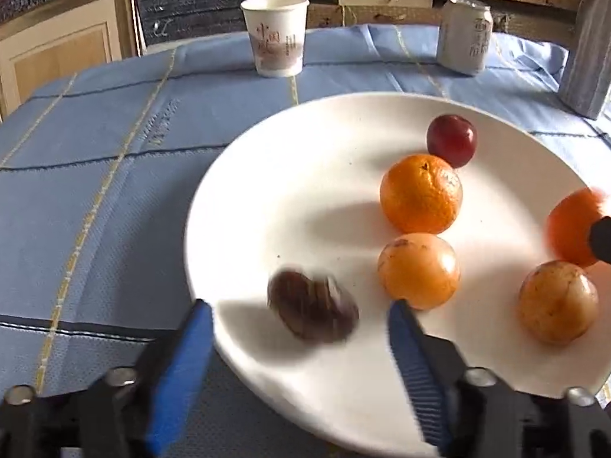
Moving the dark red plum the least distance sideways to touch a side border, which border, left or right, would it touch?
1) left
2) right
2) right
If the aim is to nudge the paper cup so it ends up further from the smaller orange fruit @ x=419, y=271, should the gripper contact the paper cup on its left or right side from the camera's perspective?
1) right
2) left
1) right
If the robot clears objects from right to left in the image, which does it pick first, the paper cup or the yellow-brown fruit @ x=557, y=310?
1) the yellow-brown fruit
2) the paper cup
1) the yellow-brown fruit
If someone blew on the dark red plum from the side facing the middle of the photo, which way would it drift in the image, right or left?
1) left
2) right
2) right
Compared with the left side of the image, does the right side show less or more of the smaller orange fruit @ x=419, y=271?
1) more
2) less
1) more
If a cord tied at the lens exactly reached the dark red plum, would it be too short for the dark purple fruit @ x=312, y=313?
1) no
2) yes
1) no
